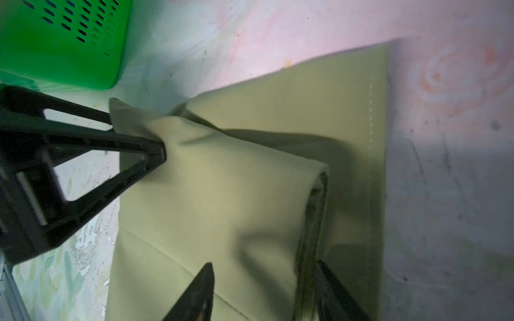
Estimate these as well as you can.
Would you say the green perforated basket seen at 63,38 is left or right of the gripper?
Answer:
Left
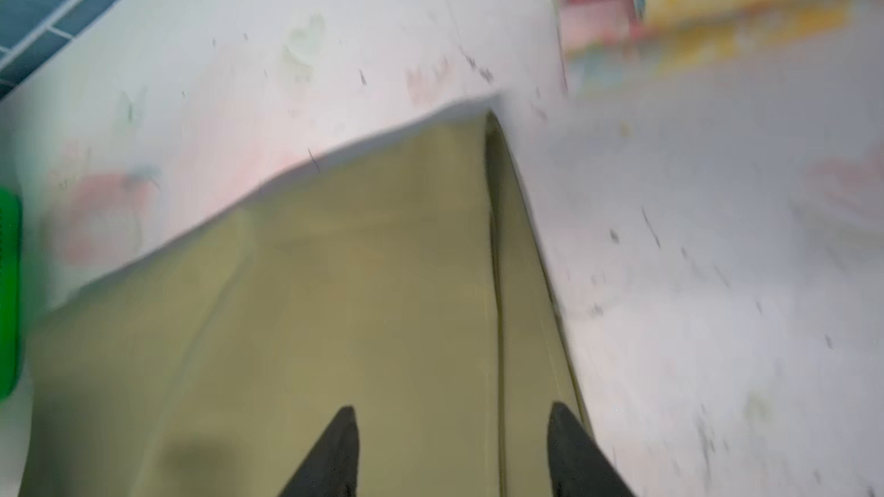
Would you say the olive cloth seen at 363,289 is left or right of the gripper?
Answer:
Left
